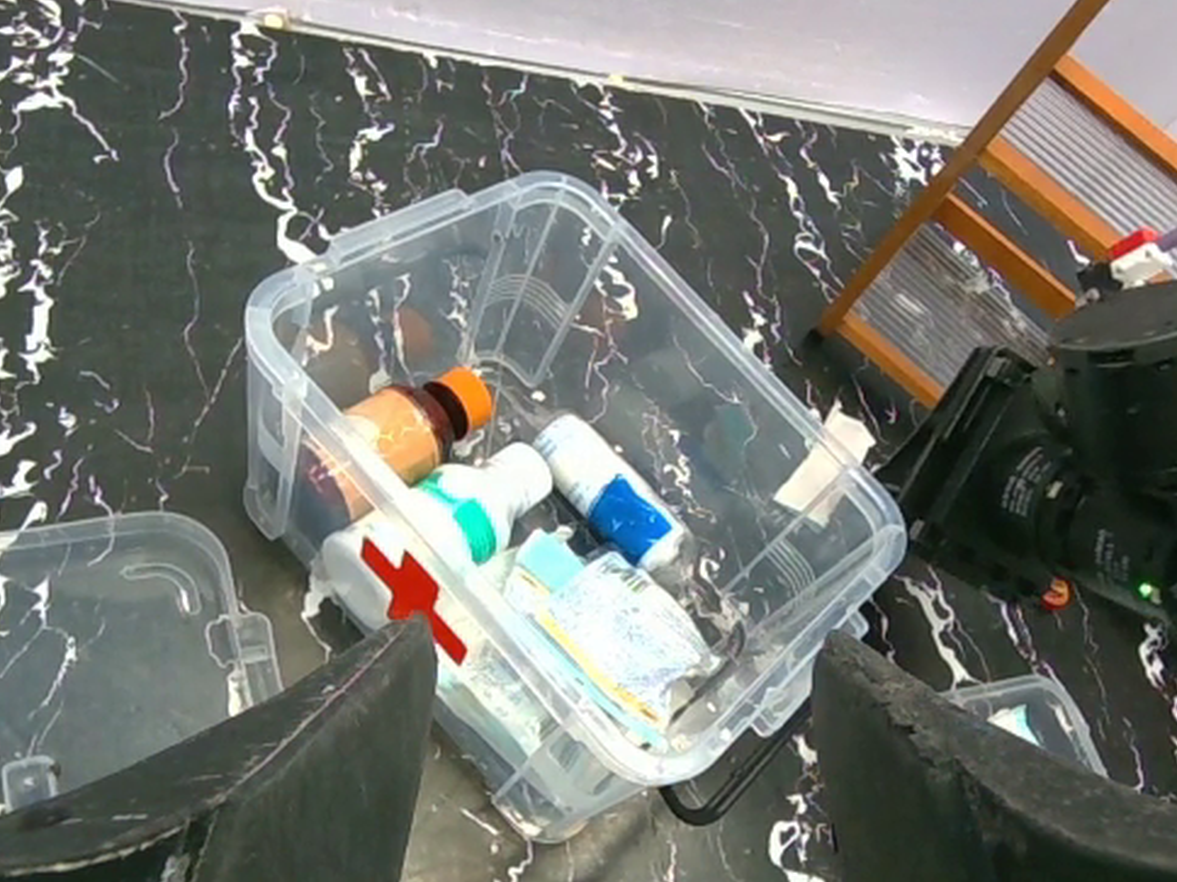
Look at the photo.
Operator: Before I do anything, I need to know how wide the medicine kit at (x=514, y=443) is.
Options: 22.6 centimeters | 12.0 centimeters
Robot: 22.6 centimeters
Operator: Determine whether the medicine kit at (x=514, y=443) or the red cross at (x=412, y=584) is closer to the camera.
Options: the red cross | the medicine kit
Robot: the red cross
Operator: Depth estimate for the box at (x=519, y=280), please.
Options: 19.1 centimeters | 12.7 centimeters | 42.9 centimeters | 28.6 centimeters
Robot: 42.9 centimeters
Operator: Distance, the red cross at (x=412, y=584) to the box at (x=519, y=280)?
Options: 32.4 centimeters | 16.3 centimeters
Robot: 16.3 centimeters
